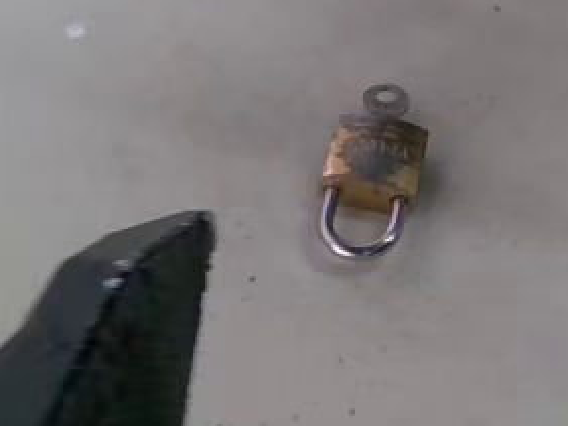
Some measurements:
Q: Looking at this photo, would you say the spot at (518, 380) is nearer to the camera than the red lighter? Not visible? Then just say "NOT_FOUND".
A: NOT_FOUND
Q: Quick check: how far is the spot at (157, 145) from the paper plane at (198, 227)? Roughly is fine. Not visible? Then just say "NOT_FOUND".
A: NOT_FOUND
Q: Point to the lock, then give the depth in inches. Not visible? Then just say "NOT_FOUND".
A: (372, 165), 7 inches
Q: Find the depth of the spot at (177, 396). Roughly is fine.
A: ~4 inches
